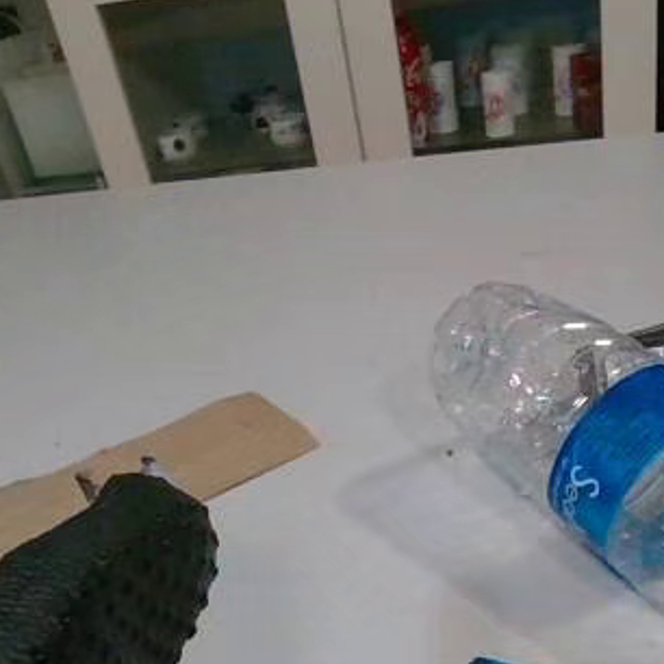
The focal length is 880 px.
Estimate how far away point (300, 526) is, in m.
0.27
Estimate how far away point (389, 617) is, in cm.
22.8
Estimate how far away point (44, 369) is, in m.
0.39
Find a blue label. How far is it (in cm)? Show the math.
Location: (647, 411)
Edge pixels: (589, 412), (650, 464)
Size in pixels = √((650 - 589)² + (464 - 412)²) = 80 px
Actual size ≈ 2.0 cm
Distance = focal length · actual size / size in pixels = 880 · 2.0 / 80 = 22.0 cm
